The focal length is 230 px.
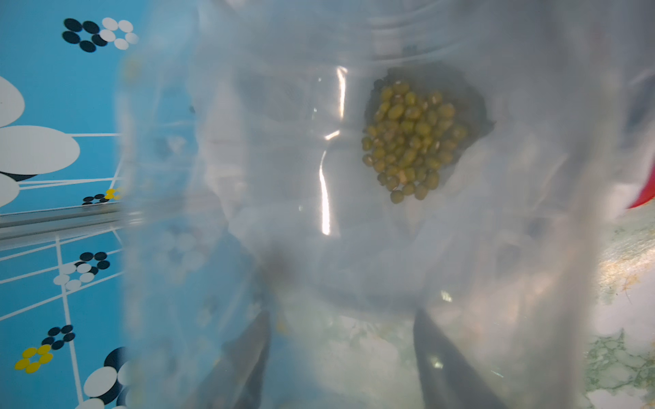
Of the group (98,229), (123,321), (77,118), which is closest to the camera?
(77,118)

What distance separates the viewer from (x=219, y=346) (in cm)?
28.9

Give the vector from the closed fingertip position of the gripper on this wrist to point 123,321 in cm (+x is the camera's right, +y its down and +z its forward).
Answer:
(-36.7, 15.7, 29.5)

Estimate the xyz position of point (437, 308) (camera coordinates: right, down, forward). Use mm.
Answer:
(89, 98, 205)

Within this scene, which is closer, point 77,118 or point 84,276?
point 77,118

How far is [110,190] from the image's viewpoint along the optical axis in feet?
1.50

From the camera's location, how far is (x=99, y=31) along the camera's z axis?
282 millimetres

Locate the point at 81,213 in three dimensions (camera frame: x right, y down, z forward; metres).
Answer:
(-0.494, 0.038, 0.438)

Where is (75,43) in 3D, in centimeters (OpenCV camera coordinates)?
(-31.9, -16.8, 27.7)

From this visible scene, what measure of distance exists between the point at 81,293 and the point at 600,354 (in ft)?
2.43

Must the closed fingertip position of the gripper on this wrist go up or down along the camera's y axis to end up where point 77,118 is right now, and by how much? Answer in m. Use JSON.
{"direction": "up", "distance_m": 0.151}

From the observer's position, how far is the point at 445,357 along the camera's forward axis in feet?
0.23

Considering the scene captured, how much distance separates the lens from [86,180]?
414mm

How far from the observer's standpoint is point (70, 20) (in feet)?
0.86

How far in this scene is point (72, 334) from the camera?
0.34 m

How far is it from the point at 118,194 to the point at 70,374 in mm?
290

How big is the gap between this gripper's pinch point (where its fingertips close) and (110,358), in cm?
48.1

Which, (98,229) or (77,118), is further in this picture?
(98,229)

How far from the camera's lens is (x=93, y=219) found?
0.45 meters

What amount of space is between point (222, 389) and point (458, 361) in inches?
2.64

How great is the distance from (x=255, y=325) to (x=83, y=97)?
0.44 metres

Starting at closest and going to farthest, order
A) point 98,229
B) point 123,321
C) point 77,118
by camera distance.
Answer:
point 77,118 → point 123,321 → point 98,229

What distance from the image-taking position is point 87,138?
0.36 meters

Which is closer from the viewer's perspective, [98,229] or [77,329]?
[77,329]

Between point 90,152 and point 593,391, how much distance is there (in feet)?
2.57

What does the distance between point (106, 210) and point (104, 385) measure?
297 millimetres
